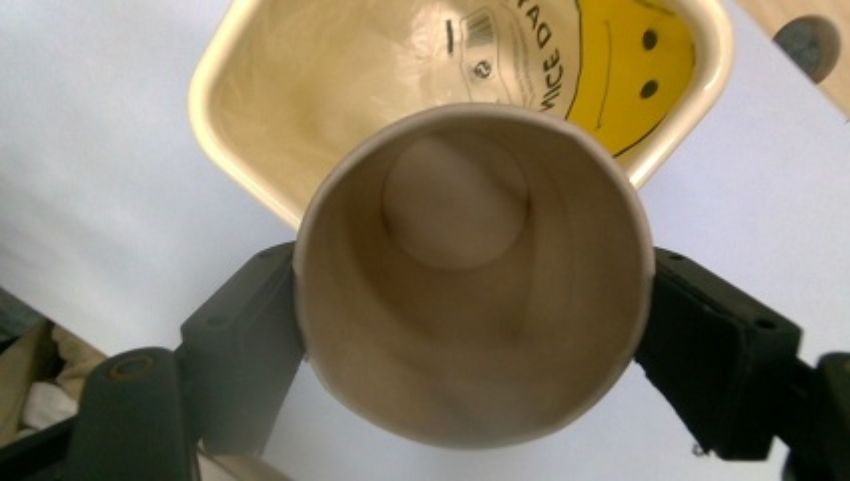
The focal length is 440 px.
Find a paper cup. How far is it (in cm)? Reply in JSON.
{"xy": [472, 291], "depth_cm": 16.6}
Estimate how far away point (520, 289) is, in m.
0.155
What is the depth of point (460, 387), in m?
0.117
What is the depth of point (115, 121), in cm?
30.8
